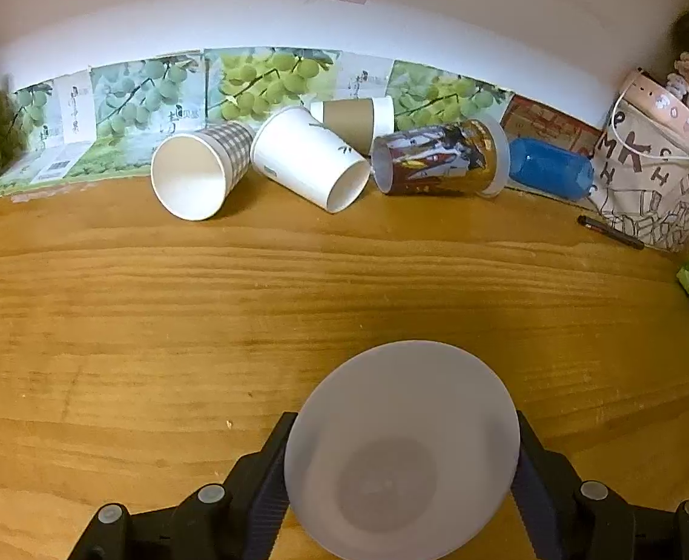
Q1. In this picture, how far from the camera is the printed tumbler at (438, 158)? No need to be exact.
A1. 31cm

Q2. Estimate depth: the white cup at (401, 455). No need to be exact.
A2. 8cm

Q3. If I'm looking through this camera, how far away is point (501, 263)? No need to be exact.
A3. 30cm

Q4. What's the camera depth reading for the plain paper cup at (310, 164)? No need to be exact.
A4. 28cm

Q5. Give the depth of the checked cup at (201, 174) relative to the camera. No need to be exact.
A5. 26cm

Q6. what is distance of point (565, 305) to the camera
No need to be exact.
A6. 28cm

Q7. how far away is point (470, 82) from the camera in this shot
No need to be exact.
A7. 38cm

Q8. How far is point (138, 397) from where the picture was taken? No need to be exact.
A8. 18cm

